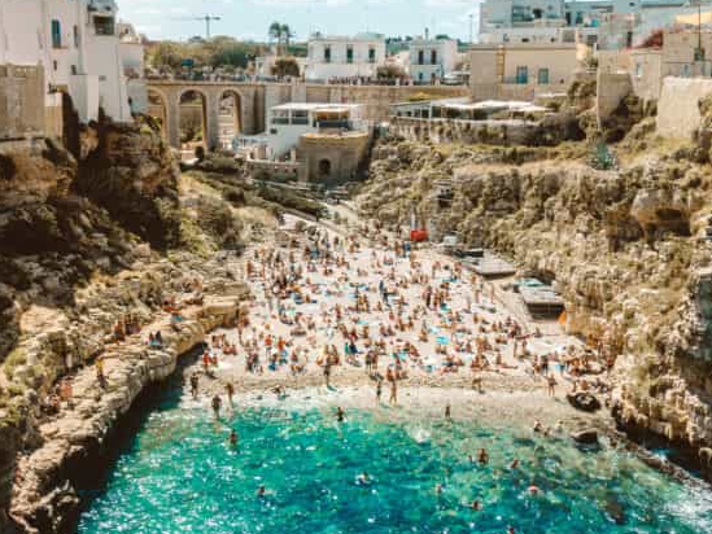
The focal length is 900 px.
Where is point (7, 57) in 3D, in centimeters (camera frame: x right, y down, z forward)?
(-1336, -802, 3383)

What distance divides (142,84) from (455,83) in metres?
30.5

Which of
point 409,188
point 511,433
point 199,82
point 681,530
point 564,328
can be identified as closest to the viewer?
point 681,530

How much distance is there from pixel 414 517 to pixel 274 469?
4.44m

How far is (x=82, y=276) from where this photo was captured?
3208 centimetres

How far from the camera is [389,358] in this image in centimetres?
3285

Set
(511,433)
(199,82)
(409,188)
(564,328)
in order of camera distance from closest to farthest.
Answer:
(511,433) < (564,328) < (409,188) < (199,82)

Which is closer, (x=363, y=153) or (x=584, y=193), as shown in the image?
(x=584, y=193)

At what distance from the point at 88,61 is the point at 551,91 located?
1241 inches

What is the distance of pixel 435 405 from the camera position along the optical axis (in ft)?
97.1

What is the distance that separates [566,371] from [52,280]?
1800 cm

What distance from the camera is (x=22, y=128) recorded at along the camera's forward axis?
31313 millimetres

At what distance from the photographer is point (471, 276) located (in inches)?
1657

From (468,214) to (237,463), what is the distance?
84.1 ft

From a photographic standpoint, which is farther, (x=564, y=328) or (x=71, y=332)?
(x=564, y=328)

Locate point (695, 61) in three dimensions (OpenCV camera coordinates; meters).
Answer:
(16.53, -10.01, 43.32)

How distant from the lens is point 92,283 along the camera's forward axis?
32344 mm

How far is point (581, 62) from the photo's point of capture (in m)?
59.2

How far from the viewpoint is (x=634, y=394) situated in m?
27.5

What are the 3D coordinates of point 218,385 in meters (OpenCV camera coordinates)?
(-4.66, 4.00, 30.49)

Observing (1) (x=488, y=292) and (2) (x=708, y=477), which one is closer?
(2) (x=708, y=477)

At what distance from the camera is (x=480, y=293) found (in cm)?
3939

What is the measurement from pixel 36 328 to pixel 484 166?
29262 millimetres
